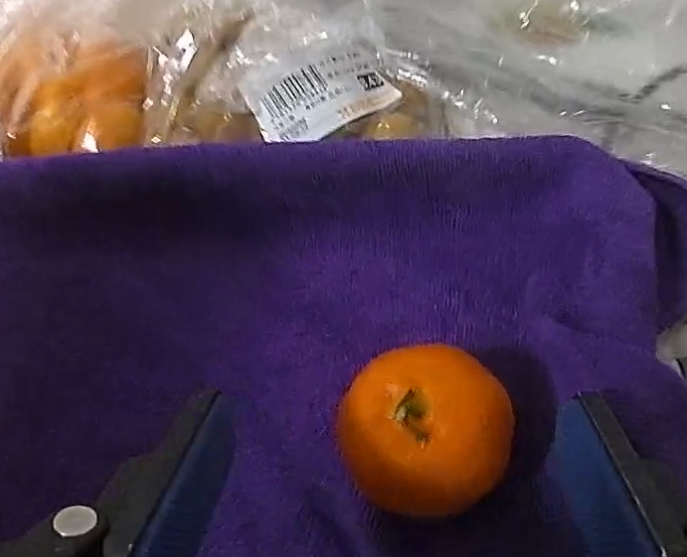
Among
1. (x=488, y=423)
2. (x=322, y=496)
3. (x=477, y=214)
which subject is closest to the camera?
(x=488, y=423)

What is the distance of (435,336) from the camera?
177 mm

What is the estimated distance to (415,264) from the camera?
0.190 meters

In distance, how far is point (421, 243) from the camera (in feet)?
0.627

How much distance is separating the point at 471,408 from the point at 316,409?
0.180 feet

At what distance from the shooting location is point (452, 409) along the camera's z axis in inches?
5.11

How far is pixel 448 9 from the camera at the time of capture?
8.55 inches

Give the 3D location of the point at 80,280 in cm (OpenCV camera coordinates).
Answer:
(-9.9, 0.2, 21.5)

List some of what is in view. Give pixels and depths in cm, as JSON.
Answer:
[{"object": "green stem", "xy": [409, 407], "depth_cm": 13.1}, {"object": "purple towel", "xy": [236, 265], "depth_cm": 20.6}]

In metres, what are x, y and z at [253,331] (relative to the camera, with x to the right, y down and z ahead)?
(-0.029, 0.017, 0.191)

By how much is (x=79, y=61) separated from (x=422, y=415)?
0.236 meters

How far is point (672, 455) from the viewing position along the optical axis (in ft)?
0.374

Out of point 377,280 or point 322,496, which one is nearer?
point 322,496

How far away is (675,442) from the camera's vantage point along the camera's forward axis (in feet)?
0.377

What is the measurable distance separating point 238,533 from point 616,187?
0.144 m

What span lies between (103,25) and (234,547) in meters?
0.238

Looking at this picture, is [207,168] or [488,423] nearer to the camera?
[488,423]

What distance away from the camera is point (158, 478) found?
0.280ft
